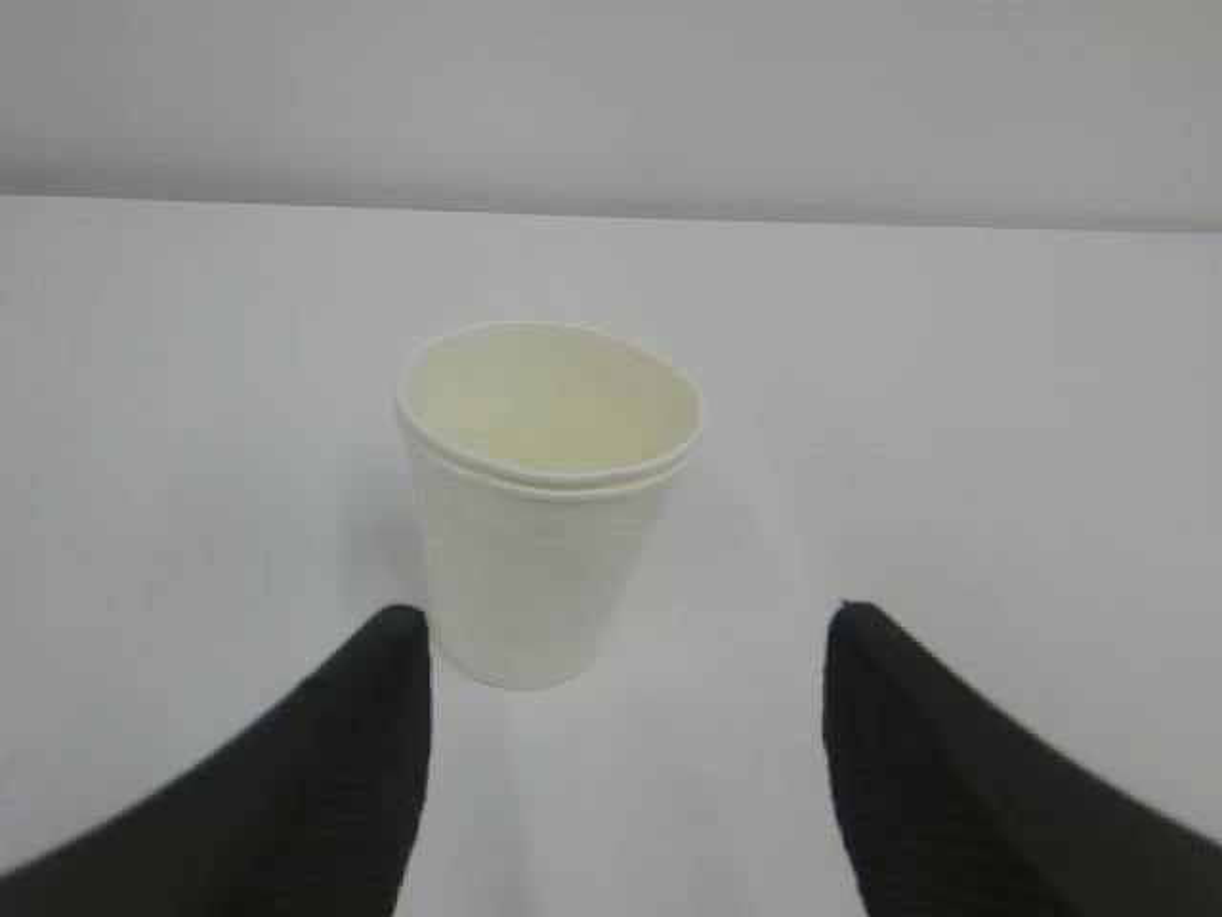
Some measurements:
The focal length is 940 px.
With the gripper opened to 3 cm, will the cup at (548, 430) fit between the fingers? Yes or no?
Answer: no
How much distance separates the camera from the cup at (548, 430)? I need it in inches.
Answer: around 10.7 in
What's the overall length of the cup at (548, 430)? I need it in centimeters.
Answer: around 9.8 cm
